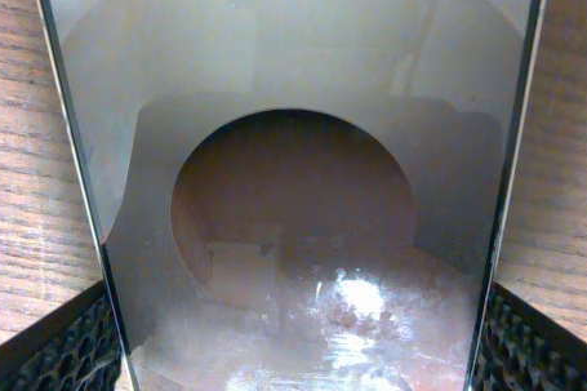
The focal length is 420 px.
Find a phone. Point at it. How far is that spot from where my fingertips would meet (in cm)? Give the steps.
Where the fingertips would meet: at (295, 307), depth ~ 9.5 cm
Phone: at (292, 62), depth ~ 7.3 cm
Forward = object depth - fingertip depth = 7.3 - 9.5 = -2.2 cm
Right of the fingertips ~ 0.0 cm
Down from the fingertips ~ -5.1 cm
Total distance = sqrt(forward**2 + right**2 + down**2) = sqrt((-2.2)**2 + 0.0**2 + (-5.1)**2) = 5.6 cm
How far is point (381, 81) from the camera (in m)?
0.074
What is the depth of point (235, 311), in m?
0.090
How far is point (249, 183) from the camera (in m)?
0.082
